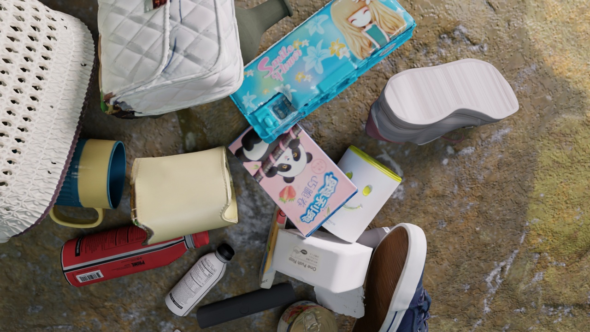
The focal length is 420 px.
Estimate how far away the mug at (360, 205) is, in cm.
57.1
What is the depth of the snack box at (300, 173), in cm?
53.2
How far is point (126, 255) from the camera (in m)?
0.520
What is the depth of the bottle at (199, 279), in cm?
59.1
